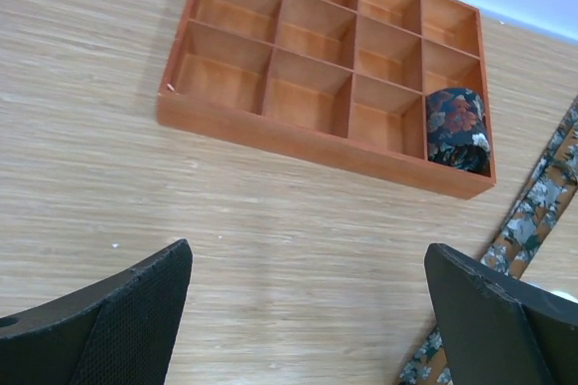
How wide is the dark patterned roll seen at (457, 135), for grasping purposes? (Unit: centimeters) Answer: 5.6 cm.
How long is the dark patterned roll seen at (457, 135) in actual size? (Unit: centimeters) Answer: 8.3 cm.
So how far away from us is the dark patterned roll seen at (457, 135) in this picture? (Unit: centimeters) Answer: 38.0 cm.
